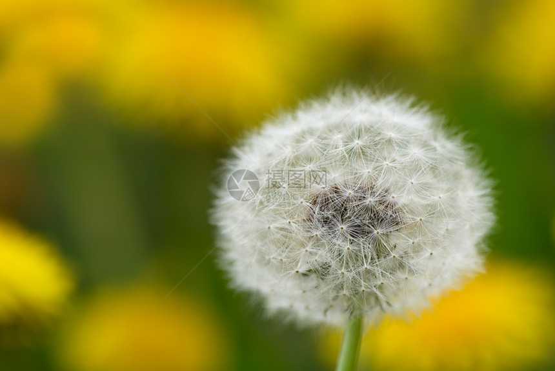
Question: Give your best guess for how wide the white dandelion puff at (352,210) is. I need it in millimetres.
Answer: 44 mm

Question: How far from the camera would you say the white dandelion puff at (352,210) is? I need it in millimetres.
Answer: 131 mm

